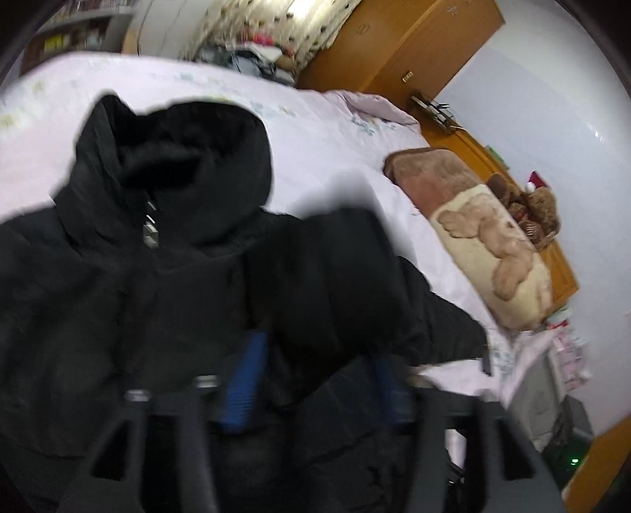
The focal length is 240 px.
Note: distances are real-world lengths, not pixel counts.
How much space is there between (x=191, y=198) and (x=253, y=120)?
5.46 inches

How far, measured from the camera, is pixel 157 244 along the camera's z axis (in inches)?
7.53

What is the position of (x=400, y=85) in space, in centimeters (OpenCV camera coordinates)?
(51.4, -106.9, 104.4)

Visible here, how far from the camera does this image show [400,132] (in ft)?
3.20

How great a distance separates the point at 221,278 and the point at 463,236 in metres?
0.68

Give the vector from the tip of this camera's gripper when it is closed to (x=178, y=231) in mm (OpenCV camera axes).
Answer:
(-127, -72, 75)

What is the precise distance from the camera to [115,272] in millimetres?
138

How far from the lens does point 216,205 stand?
0.755 ft

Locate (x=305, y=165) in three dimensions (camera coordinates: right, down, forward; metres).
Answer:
(-0.013, -0.212, 0.465)

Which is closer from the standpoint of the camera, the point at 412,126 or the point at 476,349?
the point at 476,349

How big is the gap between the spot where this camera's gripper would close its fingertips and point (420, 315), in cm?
21.7

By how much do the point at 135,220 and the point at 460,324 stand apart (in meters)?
0.54

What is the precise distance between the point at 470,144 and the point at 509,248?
0.81 meters

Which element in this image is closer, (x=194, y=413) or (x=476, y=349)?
(x=194, y=413)

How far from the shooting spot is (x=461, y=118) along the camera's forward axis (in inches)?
41.66

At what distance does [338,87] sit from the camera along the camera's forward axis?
1166mm

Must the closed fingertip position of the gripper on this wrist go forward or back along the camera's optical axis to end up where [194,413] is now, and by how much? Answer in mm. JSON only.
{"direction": "back", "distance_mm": 73}

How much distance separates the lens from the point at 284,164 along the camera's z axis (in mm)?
426

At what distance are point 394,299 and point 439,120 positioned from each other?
56.49 inches

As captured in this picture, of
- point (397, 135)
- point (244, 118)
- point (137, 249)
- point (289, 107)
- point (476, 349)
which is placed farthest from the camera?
point (397, 135)

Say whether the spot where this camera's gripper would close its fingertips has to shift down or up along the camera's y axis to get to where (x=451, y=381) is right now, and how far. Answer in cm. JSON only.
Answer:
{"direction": "down", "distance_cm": 15.8}

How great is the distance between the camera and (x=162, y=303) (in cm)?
14.9

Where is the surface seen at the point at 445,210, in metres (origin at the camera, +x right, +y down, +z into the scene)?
(0.410, -0.181, 0.654)

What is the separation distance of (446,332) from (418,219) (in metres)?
0.35

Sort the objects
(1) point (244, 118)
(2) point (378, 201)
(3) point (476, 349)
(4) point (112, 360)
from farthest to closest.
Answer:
(2) point (378, 201) → (3) point (476, 349) → (1) point (244, 118) → (4) point (112, 360)

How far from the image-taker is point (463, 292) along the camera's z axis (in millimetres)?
526

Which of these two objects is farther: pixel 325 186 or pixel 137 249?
pixel 325 186
